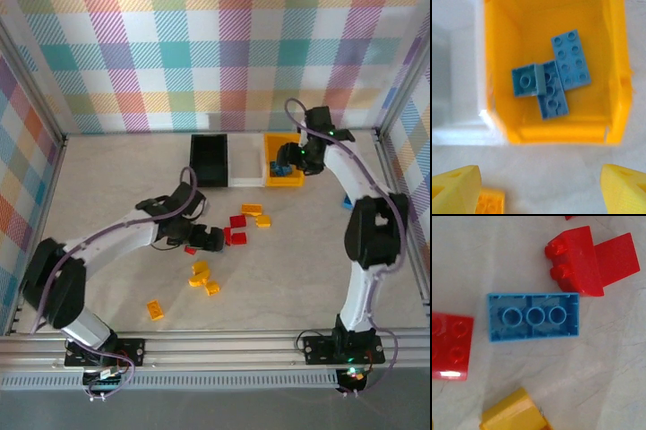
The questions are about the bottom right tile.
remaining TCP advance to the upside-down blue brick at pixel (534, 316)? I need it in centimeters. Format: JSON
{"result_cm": 7.6}

